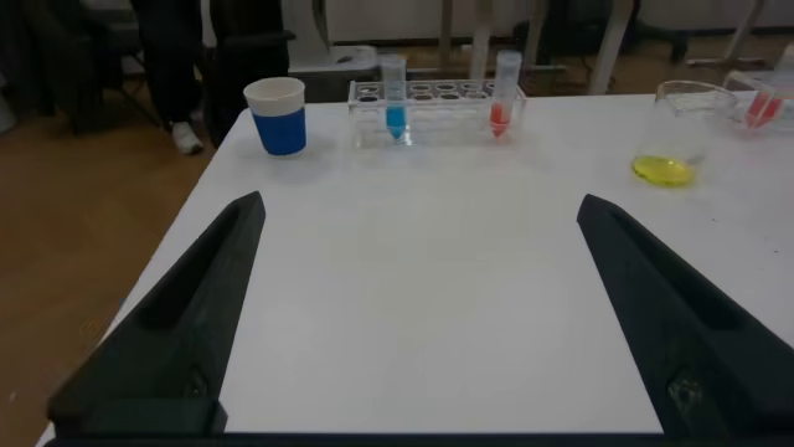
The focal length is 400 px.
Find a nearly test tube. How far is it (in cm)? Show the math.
Position in the image: (509, 57)
Edge pixels: (496, 135), (510, 50)
Apparent size = sqrt((510 - 496)^2 + (135 - 50)^2) = 86 px
Real size: about 11.3 cm
Distance = focal length * real size / apparent size = 400 * 11.3 / 86 = 52.6 cm
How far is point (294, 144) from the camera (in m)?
0.546
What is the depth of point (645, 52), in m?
3.036
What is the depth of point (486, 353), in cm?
32.0
